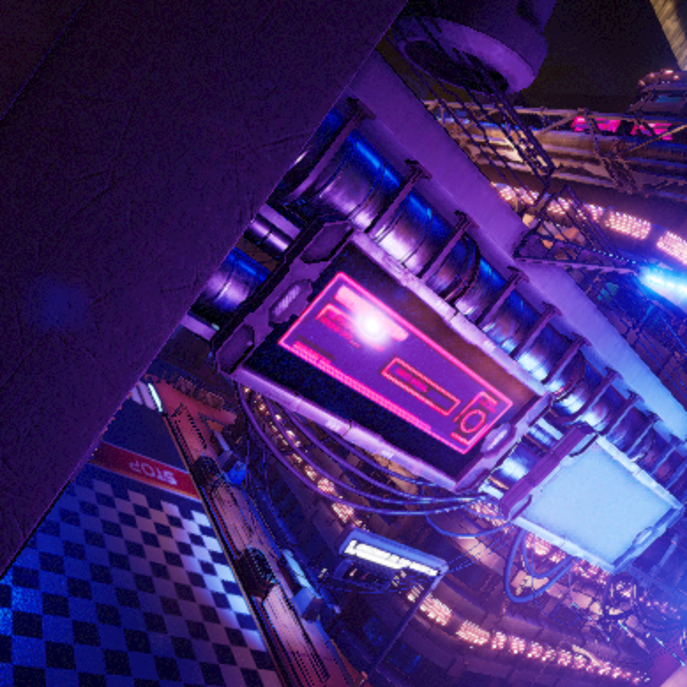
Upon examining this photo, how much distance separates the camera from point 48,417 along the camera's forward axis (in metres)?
6.55

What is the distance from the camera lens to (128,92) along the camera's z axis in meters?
5.55

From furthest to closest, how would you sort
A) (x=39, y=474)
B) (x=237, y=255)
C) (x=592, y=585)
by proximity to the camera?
(x=592, y=585) > (x=237, y=255) > (x=39, y=474)

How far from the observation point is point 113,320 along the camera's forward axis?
6.45m

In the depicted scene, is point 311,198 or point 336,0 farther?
point 311,198

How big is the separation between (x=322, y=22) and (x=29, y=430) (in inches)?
228

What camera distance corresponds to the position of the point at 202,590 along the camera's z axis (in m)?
23.7

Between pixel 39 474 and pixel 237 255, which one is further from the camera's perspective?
pixel 237 255

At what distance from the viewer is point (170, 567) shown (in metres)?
23.6

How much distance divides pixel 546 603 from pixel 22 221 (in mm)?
30627

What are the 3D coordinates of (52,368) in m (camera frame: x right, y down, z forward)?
(-3.30, 0.26, 6.33)

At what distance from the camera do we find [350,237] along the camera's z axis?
8344 millimetres

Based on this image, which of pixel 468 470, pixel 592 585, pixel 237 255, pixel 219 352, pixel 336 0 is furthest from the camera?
pixel 592 585

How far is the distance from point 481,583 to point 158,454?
708 inches

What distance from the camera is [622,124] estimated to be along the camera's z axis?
60198 mm

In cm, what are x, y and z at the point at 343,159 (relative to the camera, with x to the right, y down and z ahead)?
(-1, -291, 864)

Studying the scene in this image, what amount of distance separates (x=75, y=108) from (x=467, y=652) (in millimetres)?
28236

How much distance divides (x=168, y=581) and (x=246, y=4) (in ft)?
72.5

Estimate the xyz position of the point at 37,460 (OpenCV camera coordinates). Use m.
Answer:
(-3.62, 1.35, 6.70)

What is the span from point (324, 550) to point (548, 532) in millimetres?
16529

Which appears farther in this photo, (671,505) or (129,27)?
(671,505)

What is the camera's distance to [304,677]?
880 inches

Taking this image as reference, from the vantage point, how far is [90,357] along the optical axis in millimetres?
6502
